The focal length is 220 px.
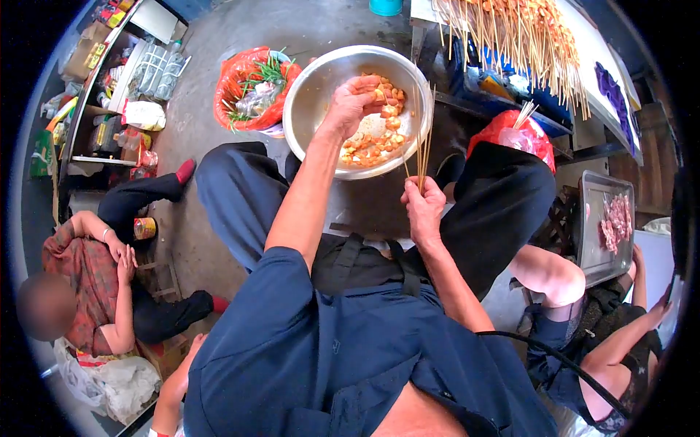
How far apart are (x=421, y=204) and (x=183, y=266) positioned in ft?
3.549

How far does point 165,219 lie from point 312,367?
44.23 inches

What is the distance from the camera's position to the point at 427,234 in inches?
14.00

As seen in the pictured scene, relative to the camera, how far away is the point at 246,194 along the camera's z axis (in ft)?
1.063

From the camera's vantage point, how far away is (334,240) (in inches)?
17.07

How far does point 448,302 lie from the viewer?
0.340 meters

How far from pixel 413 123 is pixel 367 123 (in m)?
0.120

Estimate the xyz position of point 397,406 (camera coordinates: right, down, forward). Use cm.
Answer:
(4.0, 15.1, 13.6)

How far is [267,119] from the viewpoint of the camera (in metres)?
0.508

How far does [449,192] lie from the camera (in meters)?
0.543

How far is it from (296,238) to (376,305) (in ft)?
0.491

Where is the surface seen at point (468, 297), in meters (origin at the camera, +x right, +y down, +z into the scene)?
(0.206, 0.126, 0.330)

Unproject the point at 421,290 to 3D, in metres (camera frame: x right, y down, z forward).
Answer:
(0.118, 0.107, 0.336)

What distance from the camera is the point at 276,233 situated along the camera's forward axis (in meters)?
0.324

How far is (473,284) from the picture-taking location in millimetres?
391

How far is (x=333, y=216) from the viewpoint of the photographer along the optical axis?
78.3 cm

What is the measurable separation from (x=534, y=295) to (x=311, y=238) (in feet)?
1.612
